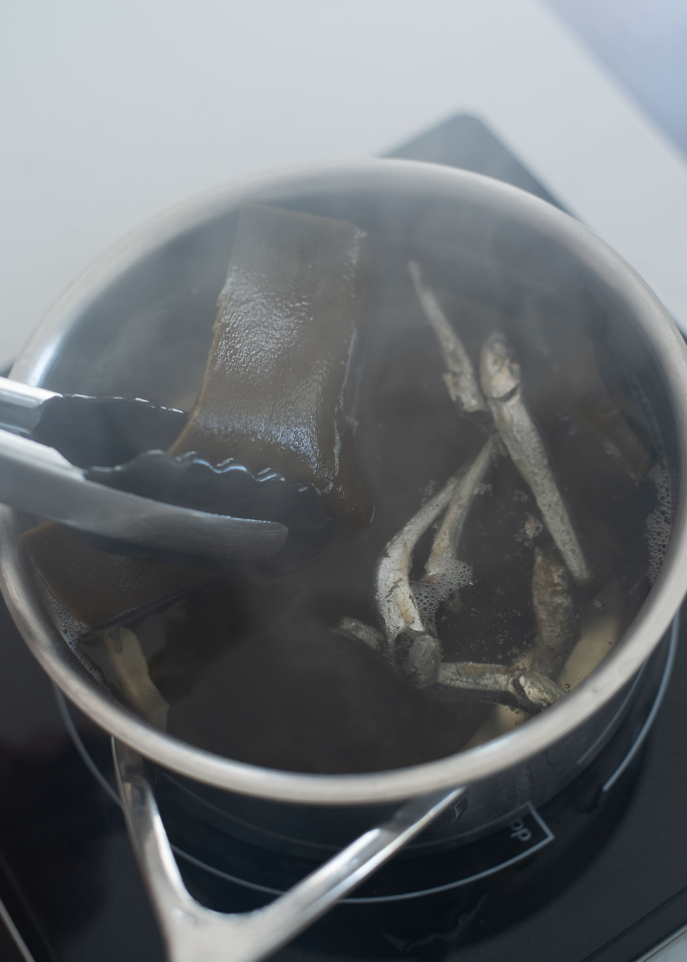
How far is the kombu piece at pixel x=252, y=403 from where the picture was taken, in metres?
0.240 m

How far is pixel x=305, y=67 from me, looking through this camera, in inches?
14.0 in

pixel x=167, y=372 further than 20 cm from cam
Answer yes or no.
Yes

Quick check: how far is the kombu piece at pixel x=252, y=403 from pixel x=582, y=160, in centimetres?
16.7 cm

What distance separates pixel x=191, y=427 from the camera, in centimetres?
23.1 cm

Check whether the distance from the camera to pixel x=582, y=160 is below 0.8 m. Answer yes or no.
Yes

